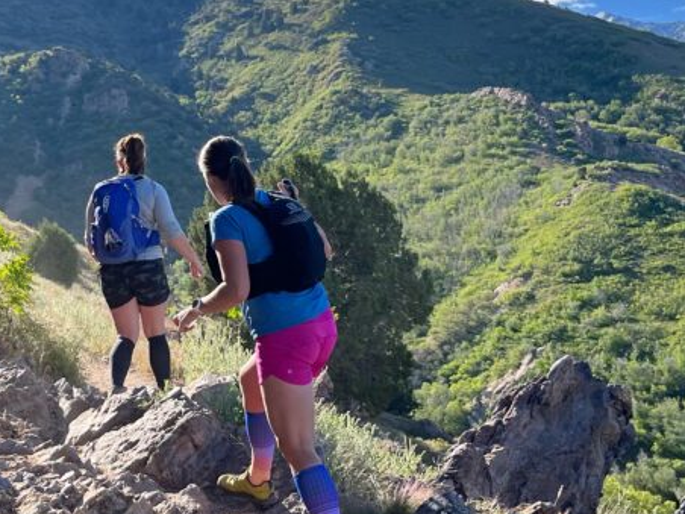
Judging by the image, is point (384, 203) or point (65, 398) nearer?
point (65, 398)

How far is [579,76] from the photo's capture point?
238 feet

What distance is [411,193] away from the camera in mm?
51685

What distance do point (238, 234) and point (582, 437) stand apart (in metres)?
4.43

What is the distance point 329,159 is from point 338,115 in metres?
7.34

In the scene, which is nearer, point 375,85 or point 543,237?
point 543,237

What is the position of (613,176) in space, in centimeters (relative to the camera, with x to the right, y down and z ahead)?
(1490, -475, 4908)

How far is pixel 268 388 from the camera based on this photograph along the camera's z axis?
12.7 feet

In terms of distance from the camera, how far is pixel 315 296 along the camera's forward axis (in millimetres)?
3825

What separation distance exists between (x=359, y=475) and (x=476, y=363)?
92.1 feet

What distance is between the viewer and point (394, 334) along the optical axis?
65.5ft

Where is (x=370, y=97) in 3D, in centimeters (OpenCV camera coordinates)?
(199, -1264, 6373)

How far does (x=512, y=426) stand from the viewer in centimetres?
692

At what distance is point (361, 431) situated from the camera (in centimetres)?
639

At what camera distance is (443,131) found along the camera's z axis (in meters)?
58.0

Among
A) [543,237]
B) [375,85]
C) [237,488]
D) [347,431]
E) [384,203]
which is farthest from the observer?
[375,85]

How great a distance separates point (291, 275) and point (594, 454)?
4.30 meters

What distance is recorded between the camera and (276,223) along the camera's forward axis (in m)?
3.71

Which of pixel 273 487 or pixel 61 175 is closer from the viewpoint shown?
pixel 273 487

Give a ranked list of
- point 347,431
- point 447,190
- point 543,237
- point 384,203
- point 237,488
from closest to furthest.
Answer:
point 237,488
point 347,431
point 384,203
point 543,237
point 447,190

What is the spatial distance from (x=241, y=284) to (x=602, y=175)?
4824 cm

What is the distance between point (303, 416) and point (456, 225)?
4455cm

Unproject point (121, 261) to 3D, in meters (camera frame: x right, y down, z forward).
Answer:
(-1.53, 0.04, 5.37)
